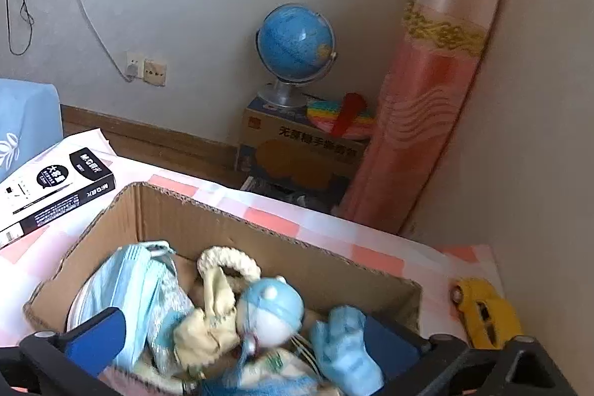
- Horizontal direction for moving the open cardboard box at <159, 214> to the globe at <294, 39>? (left/right)
- right
- Does the globe at <294, 39> have to move farther from or closer to the camera to get to the blue face mask at <134, 284>?
- closer
- is the blue-and-white plush doll at <272, 315> narrow enough for a gripper opening of 9.9 cm? (yes/no)
- yes
- How do I get the blue face mask at <134, 284> to the location of the blue-and-white plush doll at <272, 315>? Answer in camera directions: left/right, up/down, forward/back.
- 8.6 cm right; 2.1 cm down; 1.6 cm forward
